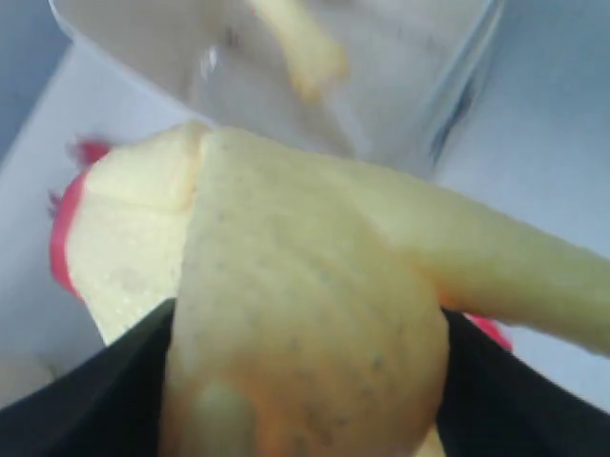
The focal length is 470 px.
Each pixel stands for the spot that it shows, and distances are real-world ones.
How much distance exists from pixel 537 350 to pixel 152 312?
0.856 feet

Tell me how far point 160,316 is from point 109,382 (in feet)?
0.085

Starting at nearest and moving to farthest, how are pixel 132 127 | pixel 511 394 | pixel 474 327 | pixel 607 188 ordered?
pixel 511 394
pixel 474 327
pixel 607 188
pixel 132 127

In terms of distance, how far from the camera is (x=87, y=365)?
0.085 m

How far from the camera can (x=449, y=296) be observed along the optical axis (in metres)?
0.103

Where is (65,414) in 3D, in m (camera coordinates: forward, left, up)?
(0.069, 0.034, -0.030)

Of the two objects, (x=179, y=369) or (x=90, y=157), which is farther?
(x=90, y=157)

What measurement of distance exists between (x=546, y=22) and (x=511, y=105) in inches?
2.62

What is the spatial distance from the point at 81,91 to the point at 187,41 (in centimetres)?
14.5

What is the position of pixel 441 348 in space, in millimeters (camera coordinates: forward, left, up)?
(96, -28, -29)

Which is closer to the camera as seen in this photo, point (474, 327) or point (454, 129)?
point (474, 327)

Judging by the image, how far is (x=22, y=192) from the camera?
1.456ft

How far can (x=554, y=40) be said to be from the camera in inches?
13.13

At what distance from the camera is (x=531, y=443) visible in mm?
66

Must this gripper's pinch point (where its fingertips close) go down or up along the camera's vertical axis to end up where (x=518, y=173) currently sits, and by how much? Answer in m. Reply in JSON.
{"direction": "up", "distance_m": 0.055}

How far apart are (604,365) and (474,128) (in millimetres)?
169

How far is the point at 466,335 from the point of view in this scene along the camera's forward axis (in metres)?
0.097

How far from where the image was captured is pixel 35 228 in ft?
1.404

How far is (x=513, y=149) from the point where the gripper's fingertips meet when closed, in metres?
0.259

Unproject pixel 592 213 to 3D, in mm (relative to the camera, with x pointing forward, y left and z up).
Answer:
(300, -183, -4)

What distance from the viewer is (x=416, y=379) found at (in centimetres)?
8.9

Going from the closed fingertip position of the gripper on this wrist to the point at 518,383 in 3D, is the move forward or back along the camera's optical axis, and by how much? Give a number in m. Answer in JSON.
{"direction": "back", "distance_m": 0.040}

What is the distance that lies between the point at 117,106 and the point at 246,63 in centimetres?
13.4

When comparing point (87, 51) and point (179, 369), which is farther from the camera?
point (87, 51)

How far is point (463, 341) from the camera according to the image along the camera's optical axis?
0.094 meters

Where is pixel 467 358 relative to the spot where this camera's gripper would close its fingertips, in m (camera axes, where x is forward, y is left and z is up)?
(-0.029, -0.030, 0.003)

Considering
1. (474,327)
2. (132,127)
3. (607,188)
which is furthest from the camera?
(132,127)
